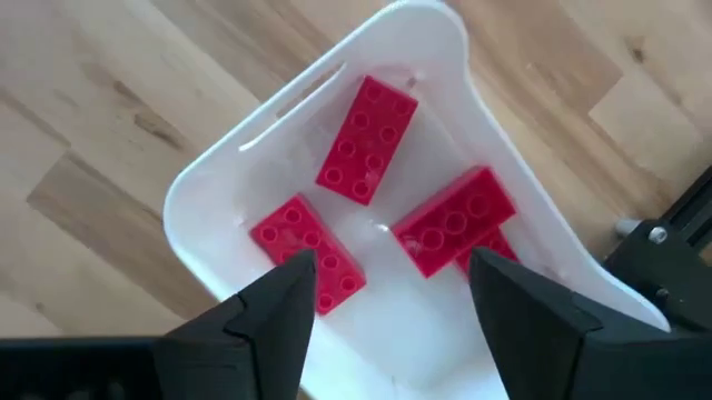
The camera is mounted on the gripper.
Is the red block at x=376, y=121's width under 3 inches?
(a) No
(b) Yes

b

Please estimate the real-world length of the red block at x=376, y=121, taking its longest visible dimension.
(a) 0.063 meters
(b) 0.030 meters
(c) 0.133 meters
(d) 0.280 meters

a

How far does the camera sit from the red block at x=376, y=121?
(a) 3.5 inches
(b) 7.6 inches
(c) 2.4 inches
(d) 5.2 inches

b

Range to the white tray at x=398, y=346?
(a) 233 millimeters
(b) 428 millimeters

a

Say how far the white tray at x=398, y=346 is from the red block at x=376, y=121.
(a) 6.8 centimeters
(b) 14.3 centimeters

b

